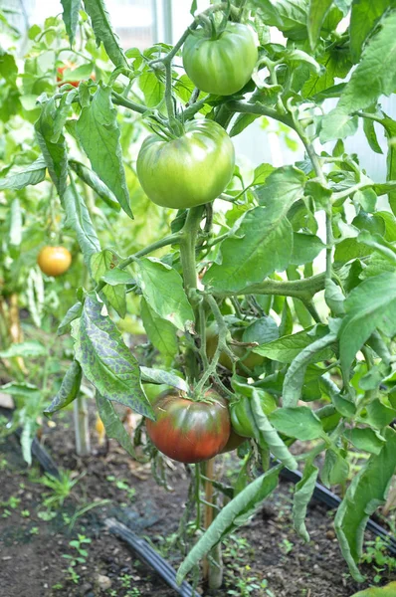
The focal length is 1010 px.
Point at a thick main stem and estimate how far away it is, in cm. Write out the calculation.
Position in the image: (190, 275)
Opposite edges: (190, 209), (192, 380)
Size in pixels = √((192 - 190)² + (380 - 209)²) = 171 px
True size ≈ 17.2 cm
Distance from the camera = focal length × true size / size in pixels = 1010 × 17.2 / 171 = 101.6 cm
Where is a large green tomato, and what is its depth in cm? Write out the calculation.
Position in the image: (187, 165)
Opposite edges: (141, 185), (233, 145)
Size in pixels = √((233 - 141)² + (185 - 145)²) = 100 px
True size ≈ 9.0 cm
Distance from the camera = focal length × true size / size in pixels = 1010 × 9.0 / 100 = 90.9 cm
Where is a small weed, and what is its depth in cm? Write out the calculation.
Position in the image: (58, 488)
Opposite edges: (43, 502), (72, 473)
Size in pixels = √((72 - 43)² + (502 - 473)²) = 41 px
True size ≈ 6.9 cm
Distance from the camera = focal length × true size / size in pixels = 1010 × 6.9 / 41 = 170.0 cm
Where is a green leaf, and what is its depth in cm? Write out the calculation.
Position in the image: (104, 144)
Opposite edges: (95, 93), (129, 216)
Size in pixels = √((129 - 95)² + (216 - 93)²) = 128 px
True size ≈ 11.9 cm
Distance from the camera = focal length × true size / size in pixels = 1010 × 11.9 / 128 = 93.9 cm
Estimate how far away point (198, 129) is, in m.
0.917
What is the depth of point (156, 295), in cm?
94.9
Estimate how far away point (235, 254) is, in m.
0.876
